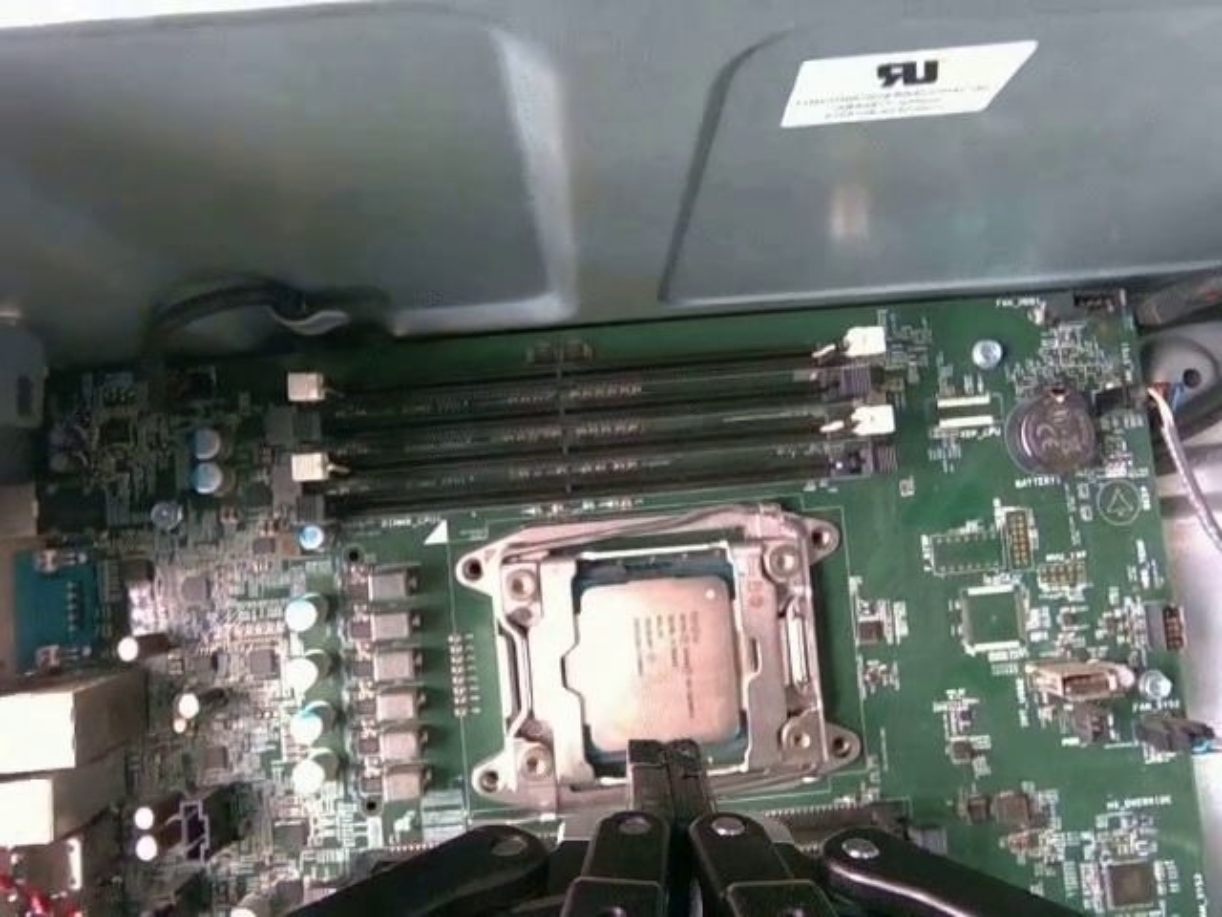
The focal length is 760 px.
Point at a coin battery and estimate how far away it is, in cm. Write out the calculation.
Location: (1049, 430)
Opposite edges: (1006, 445), (1092, 419)
Size in the image = sqrt((1092 - 1006)^2 + (445 - 419)^2) = 90 px
True size: about 2.3 cm
Distance = focal length * true size / size in the image = 760 * 2.3 / 90 = 19.4 cm
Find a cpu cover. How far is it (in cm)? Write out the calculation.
Location: (787, 652)
Opposite edges: (500, 671), (815, 639)
Size in the image = sqrt((815 - 500)^2 + (671 - 639)^2) = 317 px
True size: about 8.3 cm
Distance = focal length * true size / size in the image = 760 * 8.3 / 317 = 19.9 cm
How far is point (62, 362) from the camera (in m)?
0.197
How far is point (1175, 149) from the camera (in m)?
0.132
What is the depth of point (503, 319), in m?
0.205
